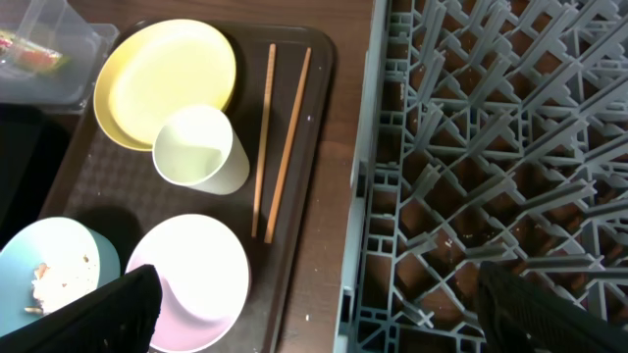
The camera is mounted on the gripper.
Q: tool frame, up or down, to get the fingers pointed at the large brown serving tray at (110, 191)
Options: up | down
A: down
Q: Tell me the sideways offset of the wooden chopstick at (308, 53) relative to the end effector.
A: 0.2 inches left
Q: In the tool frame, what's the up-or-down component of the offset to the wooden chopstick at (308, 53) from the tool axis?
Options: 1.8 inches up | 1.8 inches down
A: 1.8 inches up
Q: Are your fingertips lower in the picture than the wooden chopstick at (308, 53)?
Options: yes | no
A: yes
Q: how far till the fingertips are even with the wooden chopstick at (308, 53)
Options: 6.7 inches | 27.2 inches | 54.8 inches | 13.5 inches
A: 13.5 inches
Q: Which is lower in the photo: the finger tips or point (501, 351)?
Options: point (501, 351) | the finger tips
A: point (501, 351)
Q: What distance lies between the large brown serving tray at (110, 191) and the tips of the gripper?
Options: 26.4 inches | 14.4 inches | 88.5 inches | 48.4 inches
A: 14.4 inches
